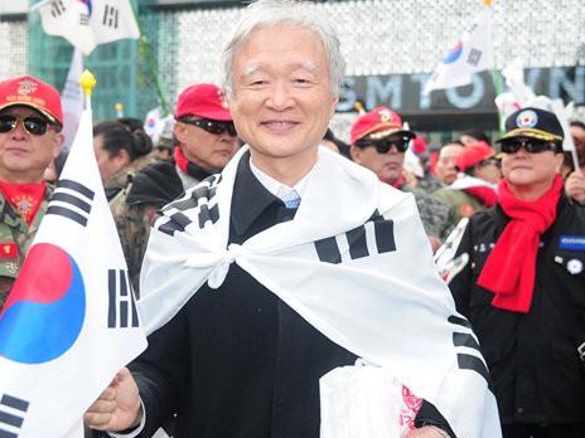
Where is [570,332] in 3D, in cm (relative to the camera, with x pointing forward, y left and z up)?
(451, -147, -61)

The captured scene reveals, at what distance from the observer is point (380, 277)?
2.40 meters

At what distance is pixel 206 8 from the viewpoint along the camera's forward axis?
95.4 feet

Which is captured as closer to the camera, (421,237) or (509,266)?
(421,237)

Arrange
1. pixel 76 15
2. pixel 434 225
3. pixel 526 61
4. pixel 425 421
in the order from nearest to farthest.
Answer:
pixel 425 421
pixel 434 225
pixel 76 15
pixel 526 61

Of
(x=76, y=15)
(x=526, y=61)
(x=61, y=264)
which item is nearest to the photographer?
(x=61, y=264)

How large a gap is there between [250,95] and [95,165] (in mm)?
518

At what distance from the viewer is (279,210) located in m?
2.45

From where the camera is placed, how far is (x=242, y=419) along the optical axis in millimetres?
2325

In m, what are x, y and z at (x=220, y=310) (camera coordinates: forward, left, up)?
(2.37, 0.20, -0.26)

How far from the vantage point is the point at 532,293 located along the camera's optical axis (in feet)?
15.0

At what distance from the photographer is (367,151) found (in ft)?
19.4

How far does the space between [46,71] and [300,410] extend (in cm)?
2399

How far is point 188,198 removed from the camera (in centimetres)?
259

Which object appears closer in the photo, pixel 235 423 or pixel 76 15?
pixel 235 423

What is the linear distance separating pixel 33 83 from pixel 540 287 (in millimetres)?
2833

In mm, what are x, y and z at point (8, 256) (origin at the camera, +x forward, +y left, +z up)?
(3821, 1293, -169)

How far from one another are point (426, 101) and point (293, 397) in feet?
77.5

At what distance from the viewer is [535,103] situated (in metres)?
5.17

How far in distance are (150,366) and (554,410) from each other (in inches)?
111

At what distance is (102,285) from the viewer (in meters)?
1.98

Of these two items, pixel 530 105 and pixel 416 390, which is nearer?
pixel 416 390

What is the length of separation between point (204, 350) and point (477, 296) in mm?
2687
